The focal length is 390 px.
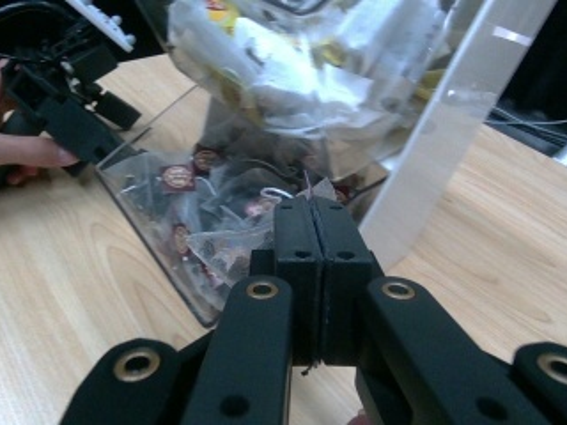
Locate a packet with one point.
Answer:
(225, 243)

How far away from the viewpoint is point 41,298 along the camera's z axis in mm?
243

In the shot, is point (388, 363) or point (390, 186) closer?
point (388, 363)

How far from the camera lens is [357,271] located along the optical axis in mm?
81

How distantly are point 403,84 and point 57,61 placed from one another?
0.242 metres

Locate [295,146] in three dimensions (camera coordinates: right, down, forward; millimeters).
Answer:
(5, -29, 166)

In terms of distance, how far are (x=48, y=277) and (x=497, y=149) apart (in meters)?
0.484

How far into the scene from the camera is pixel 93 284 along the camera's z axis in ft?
0.843

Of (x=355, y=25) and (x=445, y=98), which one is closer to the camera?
(x=355, y=25)

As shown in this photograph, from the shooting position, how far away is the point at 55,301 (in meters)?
0.243

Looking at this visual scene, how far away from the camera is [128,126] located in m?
0.384

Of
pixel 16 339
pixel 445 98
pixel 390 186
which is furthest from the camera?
pixel 16 339

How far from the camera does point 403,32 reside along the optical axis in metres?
0.138

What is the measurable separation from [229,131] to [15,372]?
187mm

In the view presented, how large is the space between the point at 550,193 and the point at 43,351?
47.9cm

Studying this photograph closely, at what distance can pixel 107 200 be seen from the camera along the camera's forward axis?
0.315 metres

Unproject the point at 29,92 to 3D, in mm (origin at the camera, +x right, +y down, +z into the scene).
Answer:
(-181, -85, 265)

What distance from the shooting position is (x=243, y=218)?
0.213 metres
